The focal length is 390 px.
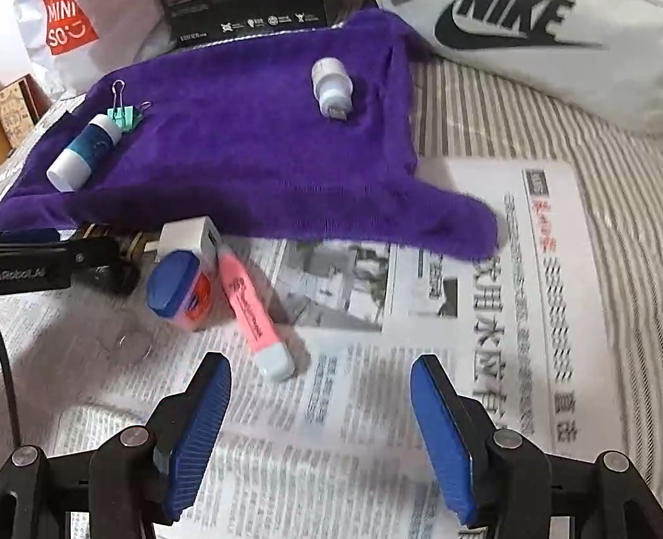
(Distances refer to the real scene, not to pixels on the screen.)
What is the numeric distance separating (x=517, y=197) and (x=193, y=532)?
9.59 inches

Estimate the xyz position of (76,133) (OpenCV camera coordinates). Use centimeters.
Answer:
(-25.5, -13.6, 31.3)

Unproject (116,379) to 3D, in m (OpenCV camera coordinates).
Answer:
(-0.119, 0.062, 0.187)

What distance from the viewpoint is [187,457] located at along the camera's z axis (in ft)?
0.244

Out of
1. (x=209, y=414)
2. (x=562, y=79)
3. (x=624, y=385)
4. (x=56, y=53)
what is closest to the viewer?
(x=209, y=414)

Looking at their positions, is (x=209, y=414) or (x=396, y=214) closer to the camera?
(x=209, y=414)

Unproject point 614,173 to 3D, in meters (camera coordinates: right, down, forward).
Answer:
(0.200, -0.066, 0.215)

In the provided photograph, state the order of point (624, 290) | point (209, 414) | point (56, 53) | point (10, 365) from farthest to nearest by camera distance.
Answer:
point (56, 53), point (10, 365), point (624, 290), point (209, 414)

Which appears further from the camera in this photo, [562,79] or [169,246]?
[562,79]

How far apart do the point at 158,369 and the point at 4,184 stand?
396 millimetres

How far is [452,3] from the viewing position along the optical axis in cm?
25.2

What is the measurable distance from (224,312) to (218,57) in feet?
0.900

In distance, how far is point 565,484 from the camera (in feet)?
0.205

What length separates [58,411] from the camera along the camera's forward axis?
174 mm

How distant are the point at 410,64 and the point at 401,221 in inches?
8.21

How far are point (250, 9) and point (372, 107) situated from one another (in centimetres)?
25.2

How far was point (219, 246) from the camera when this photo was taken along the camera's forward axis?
221 mm

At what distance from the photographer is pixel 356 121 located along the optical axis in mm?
266

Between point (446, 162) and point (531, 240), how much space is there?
77 millimetres

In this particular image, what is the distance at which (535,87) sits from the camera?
10.62 inches

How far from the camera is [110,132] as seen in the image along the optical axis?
29.6 centimetres

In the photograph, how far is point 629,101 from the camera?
214mm

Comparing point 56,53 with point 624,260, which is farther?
point 56,53
